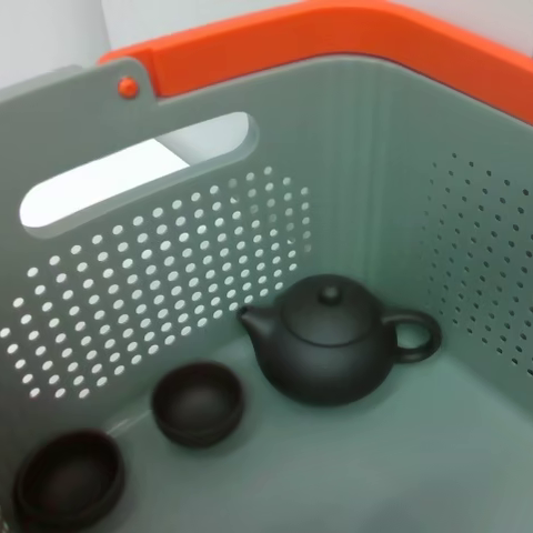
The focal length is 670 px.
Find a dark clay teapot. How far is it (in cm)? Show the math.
Pixel: (324, 343)
Edge pixels: (262, 371), (394, 310)
Span in the image = √((394 − 262)² + (371 − 310)²) = 145 px
Actual span ≈ 8.6 cm
Depth = focal length × actual span / span in the image = 670 × 8.6 / 145 = 39.7 cm
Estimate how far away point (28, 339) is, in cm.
31.1
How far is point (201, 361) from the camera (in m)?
0.39
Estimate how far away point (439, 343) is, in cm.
41.5
